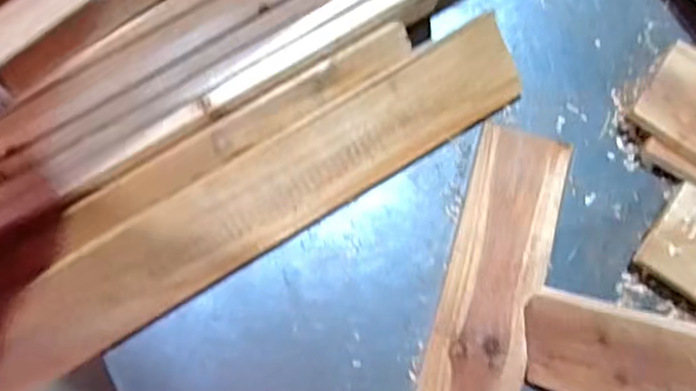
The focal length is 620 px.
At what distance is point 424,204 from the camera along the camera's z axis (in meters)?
0.54

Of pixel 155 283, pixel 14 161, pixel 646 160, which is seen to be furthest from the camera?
pixel 646 160

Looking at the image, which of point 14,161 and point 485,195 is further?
point 485,195

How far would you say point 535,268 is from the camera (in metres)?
0.52

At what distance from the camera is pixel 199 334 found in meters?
0.52

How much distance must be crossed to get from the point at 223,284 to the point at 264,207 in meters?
0.08

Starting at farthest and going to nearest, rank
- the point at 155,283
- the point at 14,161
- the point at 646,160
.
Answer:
1. the point at 646,160
2. the point at 155,283
3. the point at 14,161

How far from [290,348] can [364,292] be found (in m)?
0.08

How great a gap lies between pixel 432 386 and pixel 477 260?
0.356ft

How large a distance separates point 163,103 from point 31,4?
150 mm

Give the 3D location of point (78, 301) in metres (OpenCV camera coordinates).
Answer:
(-0.210, 0.083, 0.480)

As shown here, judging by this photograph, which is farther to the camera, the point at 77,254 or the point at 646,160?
the point at 646,160

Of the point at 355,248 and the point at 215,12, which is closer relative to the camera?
the point at 215,12

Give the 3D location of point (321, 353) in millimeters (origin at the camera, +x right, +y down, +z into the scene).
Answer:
(-22, 131, 516)

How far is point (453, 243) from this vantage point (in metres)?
0.53

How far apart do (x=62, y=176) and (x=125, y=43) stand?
11.1 cm

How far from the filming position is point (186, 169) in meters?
0.48

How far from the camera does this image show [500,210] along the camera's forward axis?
52.8cm

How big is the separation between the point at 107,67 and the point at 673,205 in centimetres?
46.7

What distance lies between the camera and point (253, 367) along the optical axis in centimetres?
51.6

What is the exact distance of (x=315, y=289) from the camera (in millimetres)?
524

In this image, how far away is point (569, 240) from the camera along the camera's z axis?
21.34 inches

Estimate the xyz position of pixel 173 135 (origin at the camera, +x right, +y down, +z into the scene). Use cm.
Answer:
(-13.3, -4.6, 47.0)
